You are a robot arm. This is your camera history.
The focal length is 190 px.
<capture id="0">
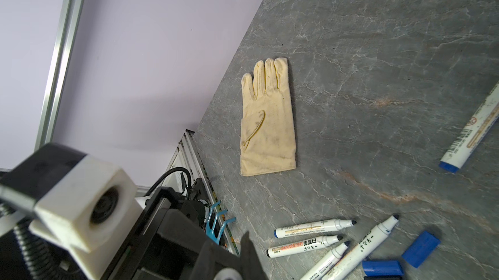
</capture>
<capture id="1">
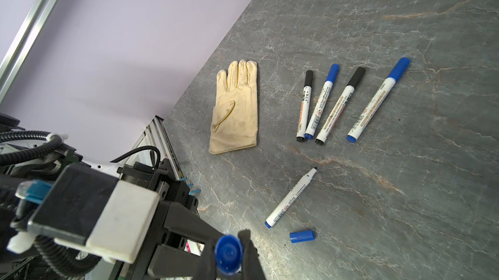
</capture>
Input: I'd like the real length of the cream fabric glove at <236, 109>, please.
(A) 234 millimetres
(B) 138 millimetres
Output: (A)
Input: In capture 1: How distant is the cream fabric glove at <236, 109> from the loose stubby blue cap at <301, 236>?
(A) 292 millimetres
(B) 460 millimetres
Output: (A)
